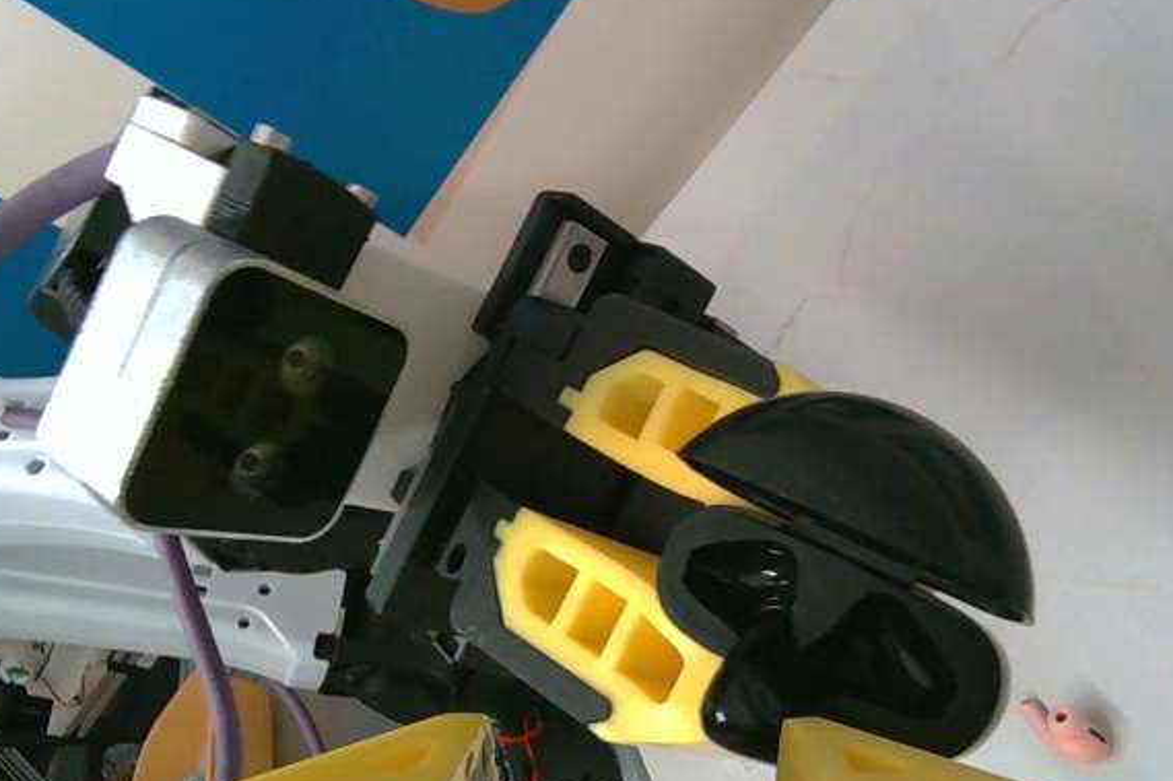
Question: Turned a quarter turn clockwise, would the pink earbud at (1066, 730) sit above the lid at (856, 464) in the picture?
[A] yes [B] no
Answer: [B] no

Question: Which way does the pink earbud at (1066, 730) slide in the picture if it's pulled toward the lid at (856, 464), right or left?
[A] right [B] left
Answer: [B] left

